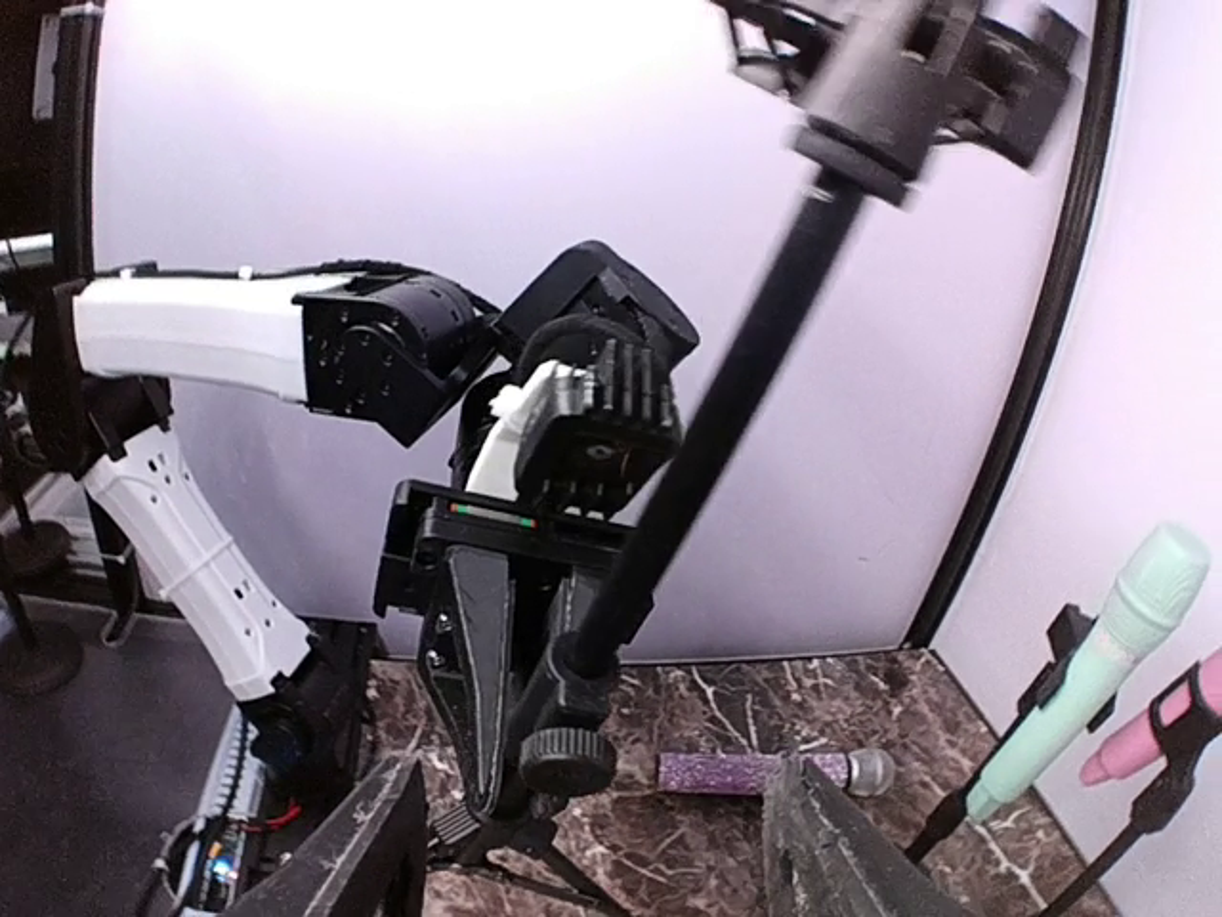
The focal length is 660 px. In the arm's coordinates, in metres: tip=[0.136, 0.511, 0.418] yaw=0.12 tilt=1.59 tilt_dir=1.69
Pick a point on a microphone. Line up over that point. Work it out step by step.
Microphone: at (1152, 597)
Going straight down, the gripper lands: below the image
Gap right in the image ≈ 0.276 m
Gap up in the image ≈ 0.120 m
Image right, in the arm's axes = (cos(yaw), sin(yaw)) = (cos(0.12), sin(0.12)) = (0.993, 0.120)
Image up, in the arm's axes = (-sin(yaw), cos(yaw)) = (-0.120, 0.993)
Move = gap right × image right + gap up × image up = 0.276 × (0.993, 0.120) + 0.120 × (-0.120, 0.993) = (0.260, 0.152) m
Goal = tip + move = (0.136, 0.511) + (0.260, 0.152) = (0.396, 0.663) m
Length of the move = √(0.260² + 0.152²) = 0.301 m
Lined up before moving (within 0.02 m)? 0.301 ≥ 0.02, so no
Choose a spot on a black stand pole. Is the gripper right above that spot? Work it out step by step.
Black stand pole: at (795, 277)
Going straight down, the gripper lands: below the image
Gap right in the image ≈ 0.018 m
Gap up in the image ≈ 0.033 m
Image right, in the arm's axes = (cos(yaw), sin(yaw)) = (cos(0.12), sin(0.12)) = (0.993, 0.120)
Image up, in the arm's axes = (-sin(yaw), cos(yaw)) = (-0.120, 0.993)
Move = gap right × image right + gap up × image up = 0.018 × (0.993, 0.120) + 0.033 × (-0.120, 0.993) = (0.014, 0.035) m
Goal = tip + move = (0.136, 0.511) + (0.014, 0.035) = (0.150, 0.546) m
Length of the move = √(0.014² + 0.035²) = 0.038 m
Lined up (within 0.02 m)? 0.038 ≥ 0.02, so no
